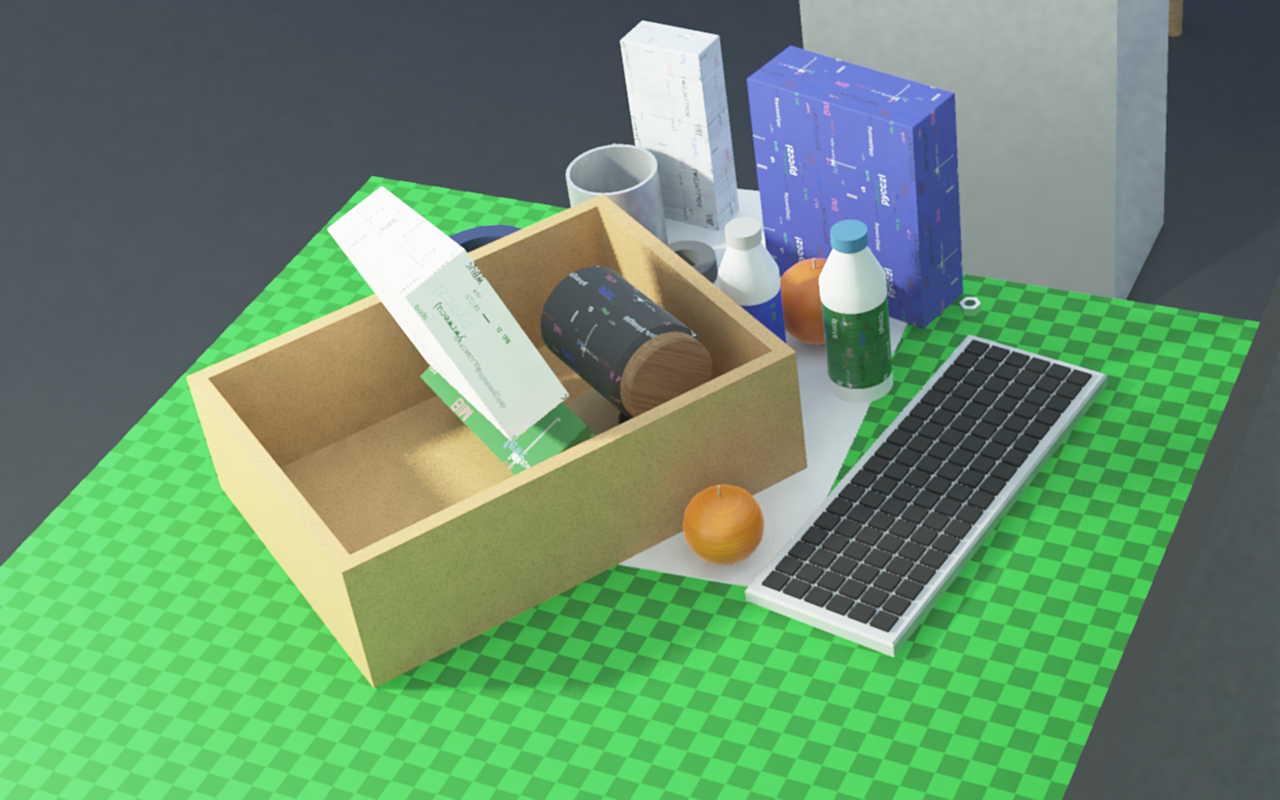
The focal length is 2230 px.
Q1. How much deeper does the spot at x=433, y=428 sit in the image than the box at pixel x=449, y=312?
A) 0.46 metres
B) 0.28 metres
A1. B

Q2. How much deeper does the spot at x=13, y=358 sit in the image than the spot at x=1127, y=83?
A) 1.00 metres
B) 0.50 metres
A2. B

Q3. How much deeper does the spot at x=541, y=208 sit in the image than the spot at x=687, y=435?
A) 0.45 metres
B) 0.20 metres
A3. A

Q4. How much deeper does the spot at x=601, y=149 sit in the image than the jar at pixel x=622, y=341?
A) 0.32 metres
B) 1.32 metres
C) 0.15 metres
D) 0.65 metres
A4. A

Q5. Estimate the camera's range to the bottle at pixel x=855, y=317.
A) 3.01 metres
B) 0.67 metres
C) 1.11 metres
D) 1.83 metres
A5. D

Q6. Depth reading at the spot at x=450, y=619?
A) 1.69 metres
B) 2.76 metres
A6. A

